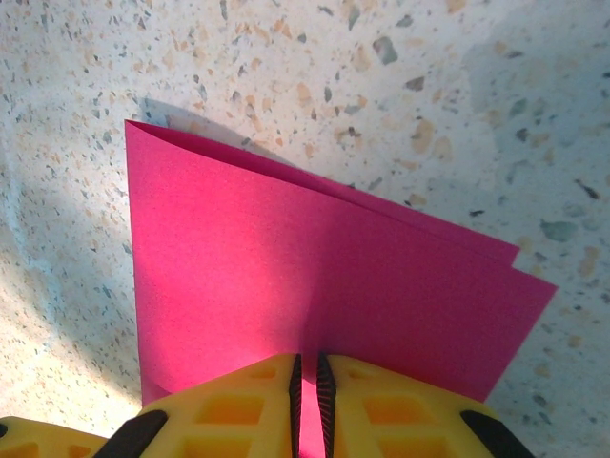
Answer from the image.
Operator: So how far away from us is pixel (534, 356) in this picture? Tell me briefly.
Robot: Estimated at 6.6 cm.
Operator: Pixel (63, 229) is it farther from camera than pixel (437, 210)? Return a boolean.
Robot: true
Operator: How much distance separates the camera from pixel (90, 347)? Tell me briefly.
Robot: It's roughly 15.7 cm from the lens.
